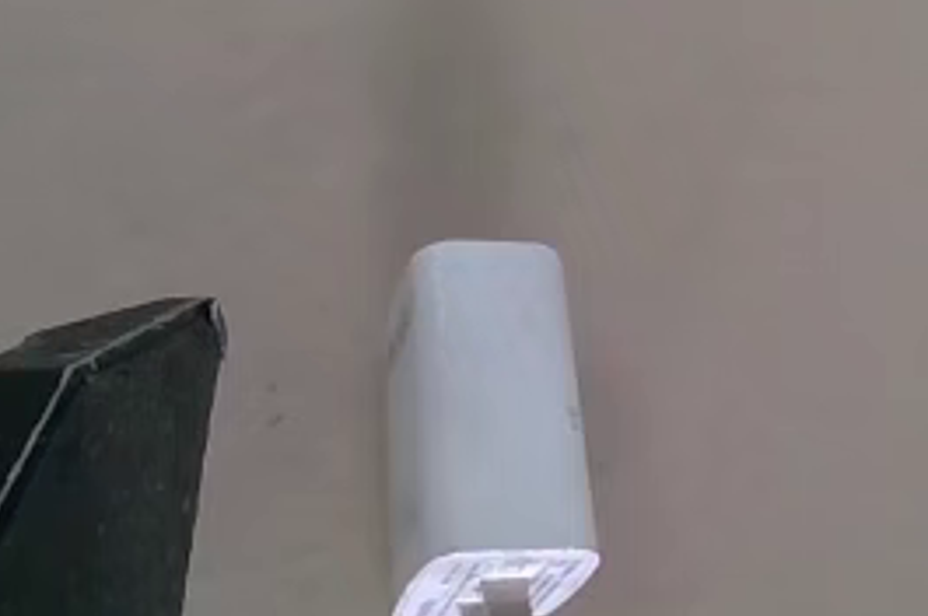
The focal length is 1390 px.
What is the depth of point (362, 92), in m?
0.216
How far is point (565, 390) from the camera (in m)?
0.171
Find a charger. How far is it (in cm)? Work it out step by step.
Location: (488, 439)
Endpoints: (391, 483), (587, 477)
Size in pixels = sqrt((587 - 391)^2 + (483 - 477)^2) = 196 px
Actual size: about 2.4 cm
Depth = focal length * actual size / size in pixels = 1390 * 2.4 / 196 = 17.0 cm
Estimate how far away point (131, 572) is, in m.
0.081
